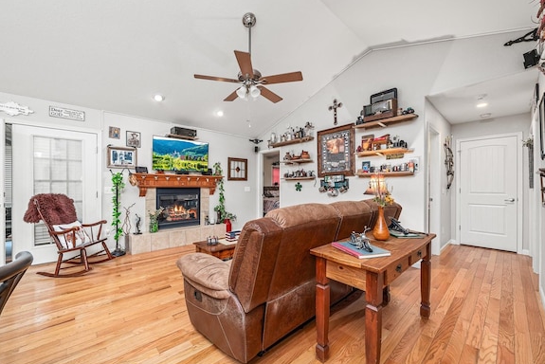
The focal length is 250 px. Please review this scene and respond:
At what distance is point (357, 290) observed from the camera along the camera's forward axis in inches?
107

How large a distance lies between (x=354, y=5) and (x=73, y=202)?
486cm

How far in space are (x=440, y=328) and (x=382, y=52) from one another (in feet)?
12.7

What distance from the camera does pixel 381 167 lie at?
399cm

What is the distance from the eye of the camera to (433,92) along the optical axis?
11.4 feet

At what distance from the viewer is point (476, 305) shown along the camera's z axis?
239 centimetres

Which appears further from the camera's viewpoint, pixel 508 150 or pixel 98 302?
pixel 508 150

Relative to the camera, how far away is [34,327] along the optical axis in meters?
2.08

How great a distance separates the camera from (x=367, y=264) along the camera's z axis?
1.38 meters

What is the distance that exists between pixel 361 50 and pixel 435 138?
6.35ft

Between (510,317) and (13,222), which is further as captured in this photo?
(13,222)

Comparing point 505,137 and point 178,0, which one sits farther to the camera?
point 505,137

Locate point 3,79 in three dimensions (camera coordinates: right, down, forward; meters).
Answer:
(-3.54, -1.35, 3.23)

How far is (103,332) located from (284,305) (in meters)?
1.56

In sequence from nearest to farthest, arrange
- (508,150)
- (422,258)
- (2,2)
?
(422,258)
(2,2)
(508,150)

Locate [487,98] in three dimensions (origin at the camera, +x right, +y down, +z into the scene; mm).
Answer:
(3083, -1200, 3539)

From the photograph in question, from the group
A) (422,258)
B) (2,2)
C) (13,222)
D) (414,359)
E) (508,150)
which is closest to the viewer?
(414,359)

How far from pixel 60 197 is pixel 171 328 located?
288 cm

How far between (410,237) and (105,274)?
3680 mm

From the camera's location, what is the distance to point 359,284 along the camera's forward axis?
4.77 ft

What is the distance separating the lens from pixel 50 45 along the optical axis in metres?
2.93

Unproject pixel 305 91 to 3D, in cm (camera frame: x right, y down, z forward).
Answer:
(65, -179, 487)

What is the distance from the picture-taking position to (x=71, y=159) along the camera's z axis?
4011mm
